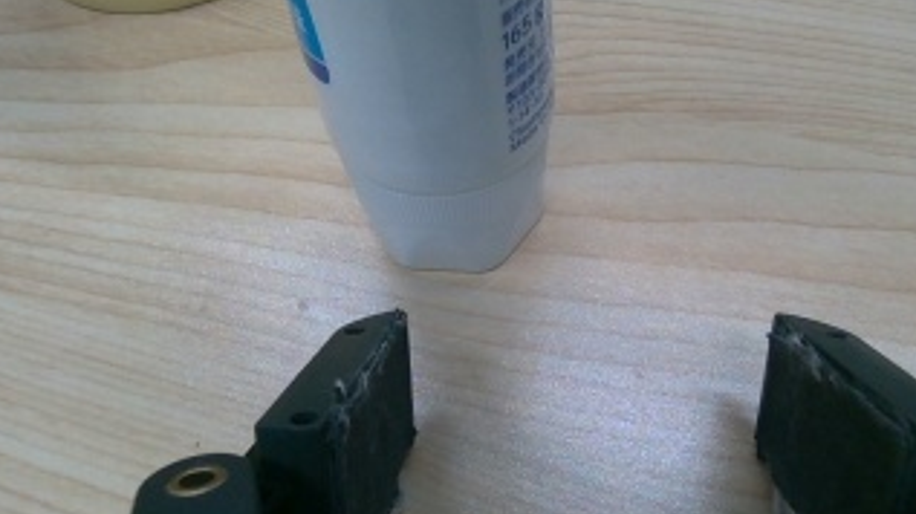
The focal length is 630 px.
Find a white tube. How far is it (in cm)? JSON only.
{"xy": [429, 59], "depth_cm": 8.0}
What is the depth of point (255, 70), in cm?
15.3
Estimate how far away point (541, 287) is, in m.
0.122
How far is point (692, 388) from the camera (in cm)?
11.3
